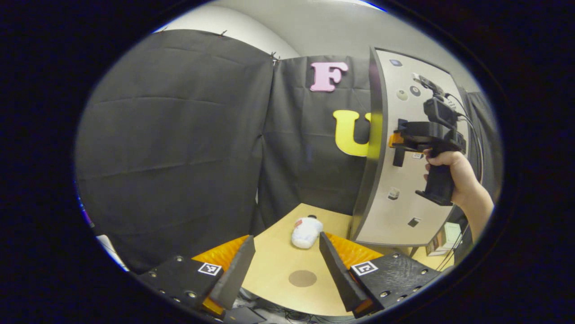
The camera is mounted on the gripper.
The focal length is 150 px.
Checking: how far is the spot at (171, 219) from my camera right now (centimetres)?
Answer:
About 59.8 cm.
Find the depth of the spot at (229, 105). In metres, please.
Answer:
About 0.820 m.
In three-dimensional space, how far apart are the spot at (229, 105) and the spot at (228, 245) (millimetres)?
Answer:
About 948 mm.
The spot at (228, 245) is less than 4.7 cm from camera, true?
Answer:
No.
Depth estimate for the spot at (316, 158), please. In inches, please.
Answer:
About 39.4 in.
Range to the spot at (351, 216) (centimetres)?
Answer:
About 87.4 cm.
